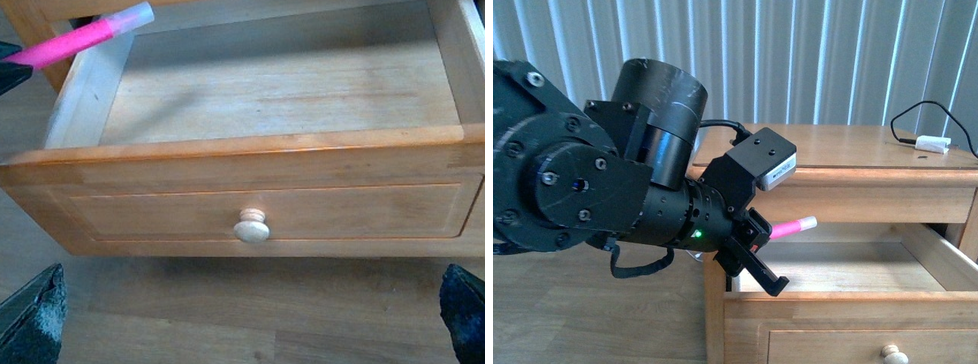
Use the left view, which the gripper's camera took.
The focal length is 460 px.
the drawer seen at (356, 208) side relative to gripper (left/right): right
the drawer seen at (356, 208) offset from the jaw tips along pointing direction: 17.8 cm
